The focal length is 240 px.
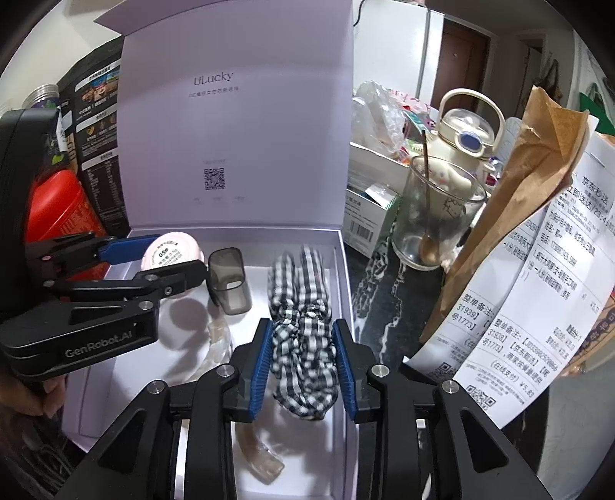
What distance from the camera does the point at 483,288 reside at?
0.11m

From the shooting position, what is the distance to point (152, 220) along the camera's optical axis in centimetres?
20.1

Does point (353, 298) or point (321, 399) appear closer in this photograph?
point (321, 399)

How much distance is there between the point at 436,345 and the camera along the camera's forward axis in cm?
13.7

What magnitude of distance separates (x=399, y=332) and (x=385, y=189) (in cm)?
14.0

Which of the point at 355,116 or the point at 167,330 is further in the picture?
the point at 355,116

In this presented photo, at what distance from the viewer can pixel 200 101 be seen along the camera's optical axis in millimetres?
147

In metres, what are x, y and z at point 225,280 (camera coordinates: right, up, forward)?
(-0.062, -0.014, 0.183)

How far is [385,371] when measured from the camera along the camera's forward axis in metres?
0.07

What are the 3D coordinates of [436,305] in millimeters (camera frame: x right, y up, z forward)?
(124, -40, 193)

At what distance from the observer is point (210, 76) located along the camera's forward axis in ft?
0.45

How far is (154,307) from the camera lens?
0.09 meters

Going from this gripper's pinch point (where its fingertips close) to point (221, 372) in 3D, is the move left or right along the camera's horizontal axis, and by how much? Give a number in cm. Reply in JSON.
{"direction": "left", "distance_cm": 3.0}

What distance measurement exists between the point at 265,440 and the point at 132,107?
0.31 meters

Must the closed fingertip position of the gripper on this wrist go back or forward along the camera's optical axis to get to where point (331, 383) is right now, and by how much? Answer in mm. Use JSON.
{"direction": "back", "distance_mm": 35}

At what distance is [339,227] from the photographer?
0.671 feet

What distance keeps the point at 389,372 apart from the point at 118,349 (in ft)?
0.36

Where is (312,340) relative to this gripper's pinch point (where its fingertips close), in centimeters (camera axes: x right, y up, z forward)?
(0.3, 0.3, -3.1)

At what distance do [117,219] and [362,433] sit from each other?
0.33m

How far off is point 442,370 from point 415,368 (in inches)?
1.07

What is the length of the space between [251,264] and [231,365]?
0.17 m

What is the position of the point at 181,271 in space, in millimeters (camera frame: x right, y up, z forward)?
(-75, -6, 132)

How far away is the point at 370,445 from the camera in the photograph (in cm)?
13.9

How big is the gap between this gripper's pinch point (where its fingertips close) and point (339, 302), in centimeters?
6.1

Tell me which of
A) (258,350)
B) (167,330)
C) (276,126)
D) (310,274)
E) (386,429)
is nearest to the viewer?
(386,429)

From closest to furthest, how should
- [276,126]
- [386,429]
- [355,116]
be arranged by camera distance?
[386,429] → [276,126] → [355,116]

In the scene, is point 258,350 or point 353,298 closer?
point 258,350
